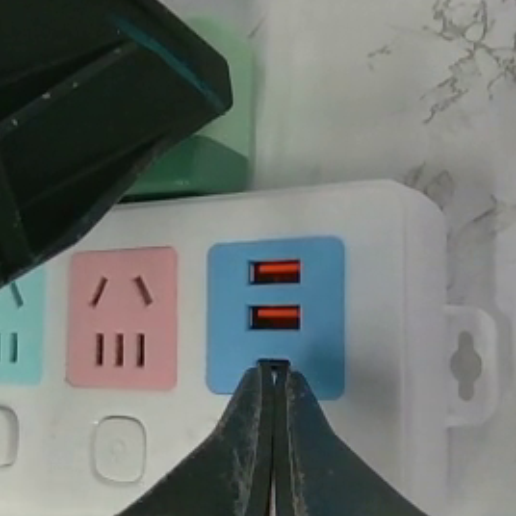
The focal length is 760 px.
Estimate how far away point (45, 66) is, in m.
0.132
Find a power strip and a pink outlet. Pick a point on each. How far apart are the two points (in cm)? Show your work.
Power strip: at (60, 391), depth ≈ 18.9 cm
Pink outlet: at (124, 291), depth ≈ 18.2 cm
Offset in the image plane ≈ 3.1 cm
Depth offset = 18.9 − 18.2 = 0.7 cm
Straight-line distance = √(offset in the image plane² + depth offset²) = √(3.1² + 0.7²) = 3.2 cm
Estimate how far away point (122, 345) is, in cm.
18.1
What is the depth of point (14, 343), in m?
0.197
